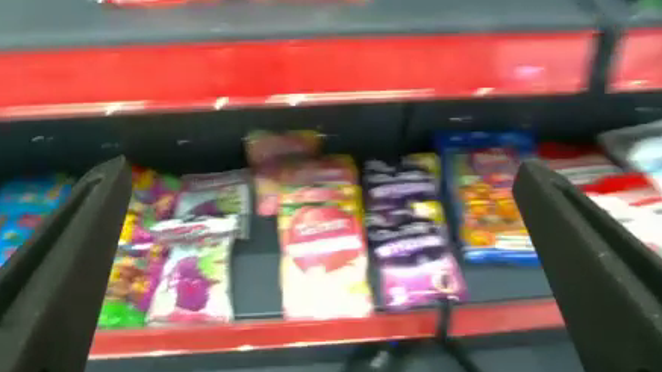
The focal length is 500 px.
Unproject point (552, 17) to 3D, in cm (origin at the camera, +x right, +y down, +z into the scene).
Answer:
(14.5, -11.1, 34.2)

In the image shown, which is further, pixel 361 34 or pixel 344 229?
pixel 344 229

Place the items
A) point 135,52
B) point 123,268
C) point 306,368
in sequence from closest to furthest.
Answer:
point 135,52, point 123,268, point 306,368

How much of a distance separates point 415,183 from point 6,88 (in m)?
0.563

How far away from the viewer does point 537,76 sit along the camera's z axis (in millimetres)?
341

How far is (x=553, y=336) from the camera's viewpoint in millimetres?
1038

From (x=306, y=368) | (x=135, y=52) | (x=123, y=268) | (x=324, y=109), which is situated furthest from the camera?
(x=306, y=368)

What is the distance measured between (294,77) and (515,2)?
0.541 ft

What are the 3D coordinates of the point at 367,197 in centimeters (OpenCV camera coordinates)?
(5.2, 1.8, 73.3)

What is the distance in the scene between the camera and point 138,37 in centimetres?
29.8

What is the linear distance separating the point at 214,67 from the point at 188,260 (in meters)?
0.373

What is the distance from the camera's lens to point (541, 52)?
0.334 m

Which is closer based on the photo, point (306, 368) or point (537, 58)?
point (537, 58)

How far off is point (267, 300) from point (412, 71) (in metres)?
0.392

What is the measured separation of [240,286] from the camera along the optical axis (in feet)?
2.067

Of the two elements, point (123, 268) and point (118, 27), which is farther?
point (123, 268)

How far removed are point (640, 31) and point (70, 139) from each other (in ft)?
2.260

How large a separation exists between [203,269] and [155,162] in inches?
9.04

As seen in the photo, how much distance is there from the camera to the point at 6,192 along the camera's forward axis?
665 mm

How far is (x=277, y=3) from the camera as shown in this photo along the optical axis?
13.13 inches

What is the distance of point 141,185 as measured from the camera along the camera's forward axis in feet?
2.313

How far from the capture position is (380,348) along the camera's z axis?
0.943 m

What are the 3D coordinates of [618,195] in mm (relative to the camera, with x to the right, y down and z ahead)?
(407, 15, 738)
